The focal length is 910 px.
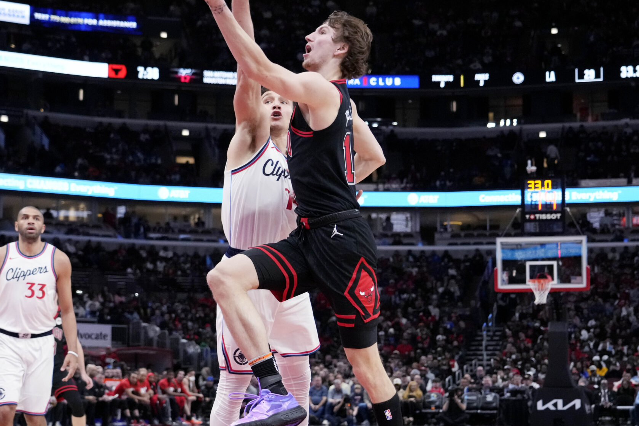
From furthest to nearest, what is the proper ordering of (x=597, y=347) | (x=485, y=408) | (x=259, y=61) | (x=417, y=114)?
(x=417, y=114) > (x=597, y=347) > (x=485, y=408) > (x=259, y=61)

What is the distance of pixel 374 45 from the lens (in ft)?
137

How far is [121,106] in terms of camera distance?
41.7 m

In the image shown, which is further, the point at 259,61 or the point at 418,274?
the point at 418,274

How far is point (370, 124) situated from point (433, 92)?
12.2 feet

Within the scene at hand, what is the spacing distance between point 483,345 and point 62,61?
1986 centimetres

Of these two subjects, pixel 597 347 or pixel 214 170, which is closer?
pixel 597 347

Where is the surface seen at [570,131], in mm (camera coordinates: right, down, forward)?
(10695, -3453, 38819)

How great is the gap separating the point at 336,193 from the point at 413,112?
38687 millimetres

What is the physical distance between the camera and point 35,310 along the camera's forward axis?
7435 mm

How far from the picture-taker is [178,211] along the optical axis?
135ft

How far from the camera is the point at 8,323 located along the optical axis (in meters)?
7.33

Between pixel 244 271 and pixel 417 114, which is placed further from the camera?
pixel 417 114

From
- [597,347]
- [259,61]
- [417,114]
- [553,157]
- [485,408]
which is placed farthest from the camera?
[417,114]

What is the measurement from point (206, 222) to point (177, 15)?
9468 mm

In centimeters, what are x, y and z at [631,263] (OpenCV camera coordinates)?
(1181, 193, 3442)

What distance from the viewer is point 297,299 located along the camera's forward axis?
5379 mm

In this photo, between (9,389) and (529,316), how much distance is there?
25056 mm

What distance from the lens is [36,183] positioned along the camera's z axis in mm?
34741

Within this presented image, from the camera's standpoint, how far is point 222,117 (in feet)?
134

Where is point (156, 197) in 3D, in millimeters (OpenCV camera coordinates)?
(-6628, -622, 36994)

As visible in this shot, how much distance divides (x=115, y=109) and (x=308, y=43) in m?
35.7

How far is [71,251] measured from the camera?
3523cm
